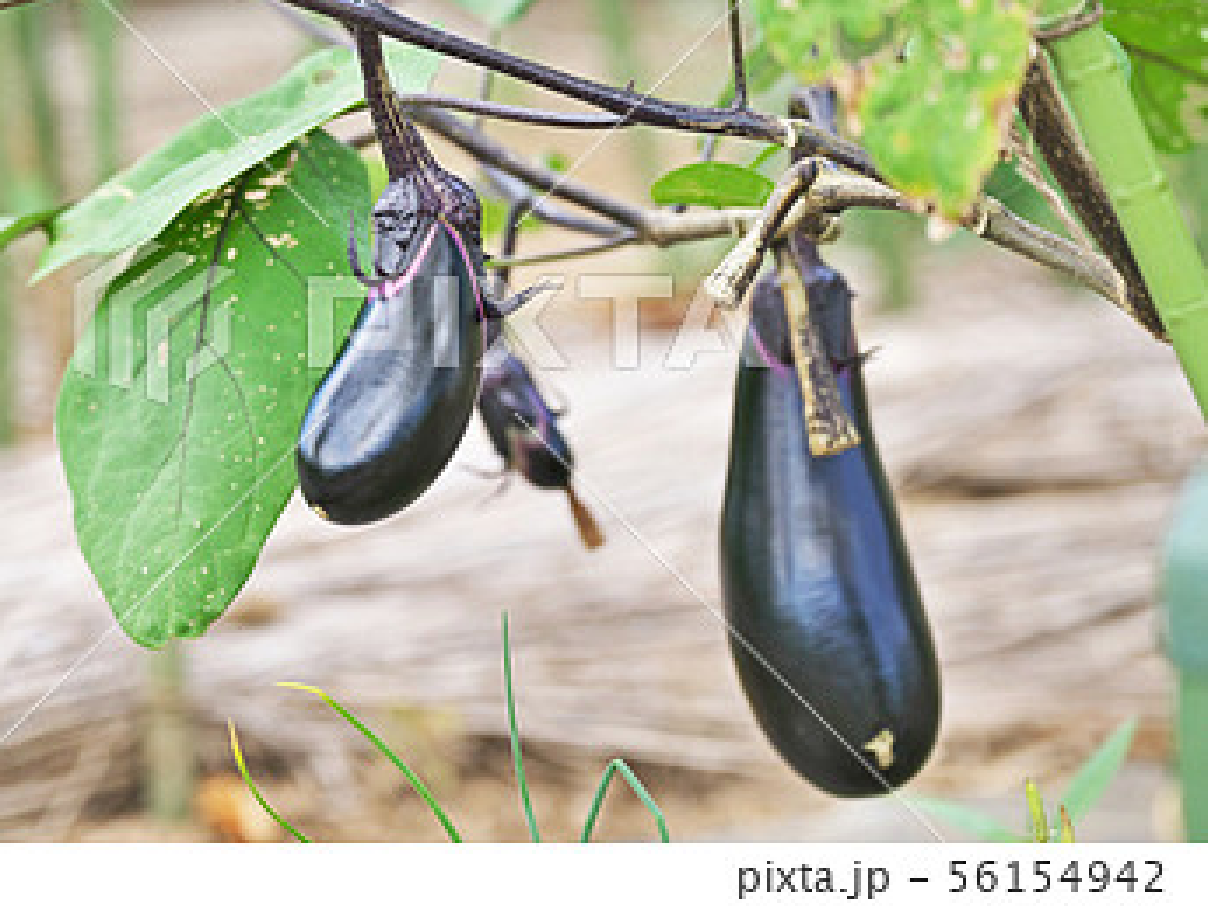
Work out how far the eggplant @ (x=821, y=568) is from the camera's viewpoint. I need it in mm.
679
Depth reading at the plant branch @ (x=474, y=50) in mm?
584
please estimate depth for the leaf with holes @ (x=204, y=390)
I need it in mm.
670
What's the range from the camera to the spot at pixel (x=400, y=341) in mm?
591
